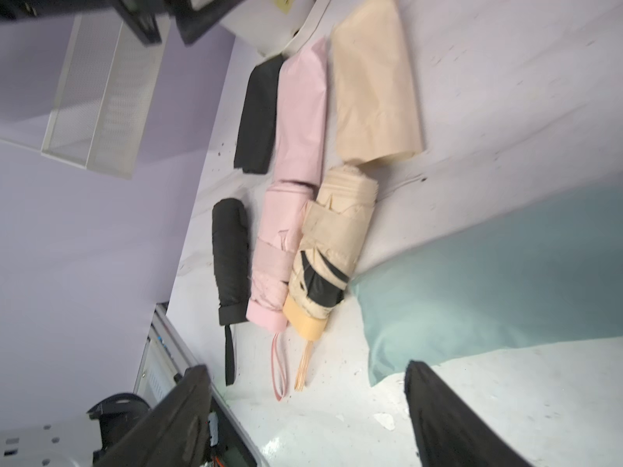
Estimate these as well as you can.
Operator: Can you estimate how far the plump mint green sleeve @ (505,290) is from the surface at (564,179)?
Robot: Around 7.5 centimetres, point to point.
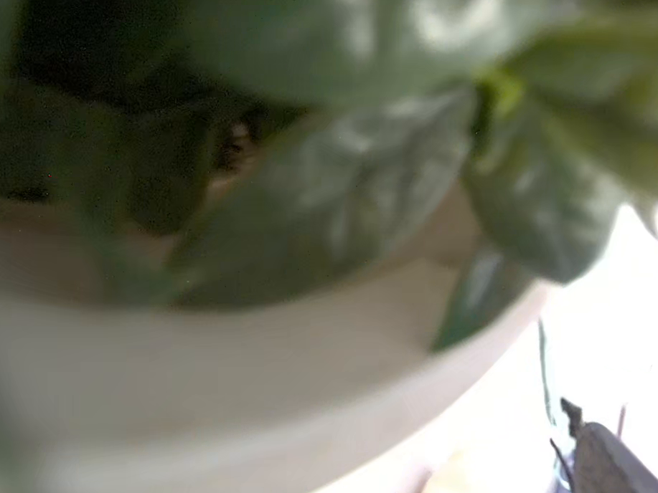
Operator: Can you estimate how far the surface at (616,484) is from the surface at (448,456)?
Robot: Around 25.6 centimetres, point to point.
